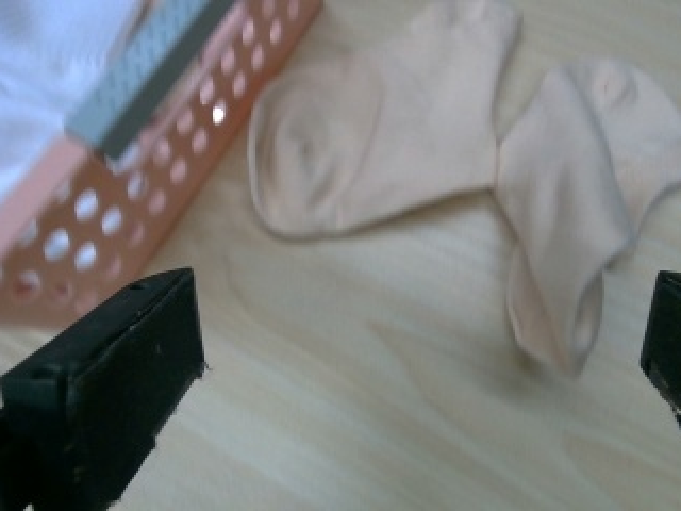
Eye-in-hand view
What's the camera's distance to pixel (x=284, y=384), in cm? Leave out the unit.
18.5
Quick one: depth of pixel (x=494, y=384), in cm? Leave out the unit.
17.7
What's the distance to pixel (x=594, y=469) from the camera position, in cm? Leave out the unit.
16.5
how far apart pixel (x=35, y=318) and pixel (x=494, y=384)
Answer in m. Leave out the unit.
0.163
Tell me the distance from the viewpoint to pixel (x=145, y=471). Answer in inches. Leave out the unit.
7.1
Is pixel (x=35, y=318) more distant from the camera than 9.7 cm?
yep
